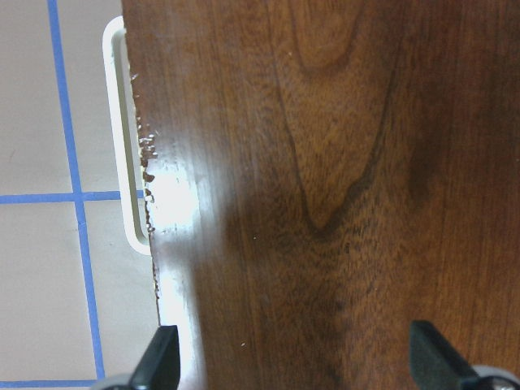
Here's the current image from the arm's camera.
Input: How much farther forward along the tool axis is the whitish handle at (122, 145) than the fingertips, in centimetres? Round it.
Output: I'd say 15 cm.
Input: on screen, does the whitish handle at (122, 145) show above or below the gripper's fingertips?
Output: In the 2D image, the whitish handle at (122, 145) is above the gripper's fingertips.
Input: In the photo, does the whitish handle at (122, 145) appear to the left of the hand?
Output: yep
